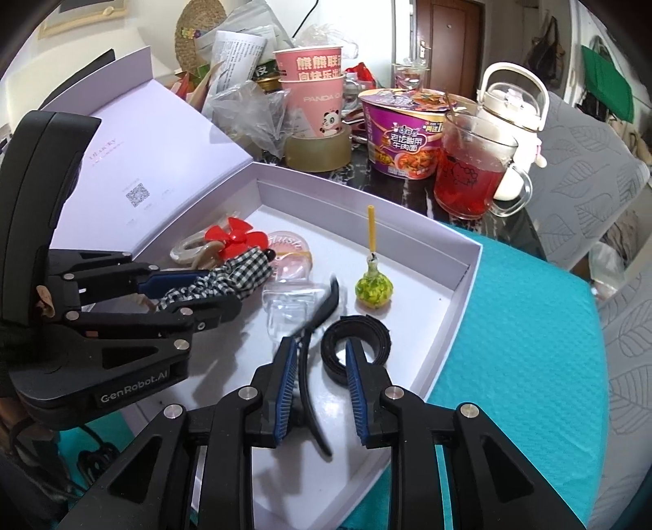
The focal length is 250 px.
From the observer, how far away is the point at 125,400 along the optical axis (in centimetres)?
6.3

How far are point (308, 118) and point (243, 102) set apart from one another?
0.314 ft

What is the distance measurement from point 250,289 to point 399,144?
0.796ft

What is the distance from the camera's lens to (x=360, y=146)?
36.9 centimetres

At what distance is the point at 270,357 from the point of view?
168 mm

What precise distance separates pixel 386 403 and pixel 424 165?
12.09 inches

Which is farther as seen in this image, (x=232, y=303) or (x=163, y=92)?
(x=163, y=92)

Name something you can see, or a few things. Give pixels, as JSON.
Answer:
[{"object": "clear plastic clip", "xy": [285, 306]}]

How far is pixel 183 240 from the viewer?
0.649 ft

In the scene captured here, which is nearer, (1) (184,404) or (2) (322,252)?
(1) (184,404)

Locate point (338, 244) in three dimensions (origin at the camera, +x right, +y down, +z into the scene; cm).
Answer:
(1.6, -3.0, 22.2)

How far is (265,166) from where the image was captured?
0.717 ft

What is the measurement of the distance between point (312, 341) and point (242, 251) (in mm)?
86

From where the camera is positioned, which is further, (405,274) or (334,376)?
(405,274)

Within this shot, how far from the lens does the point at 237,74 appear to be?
0.29 metres

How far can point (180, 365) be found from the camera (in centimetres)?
9.1

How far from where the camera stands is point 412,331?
170 mm

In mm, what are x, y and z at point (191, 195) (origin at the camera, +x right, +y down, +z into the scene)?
(-114, -72, 191)
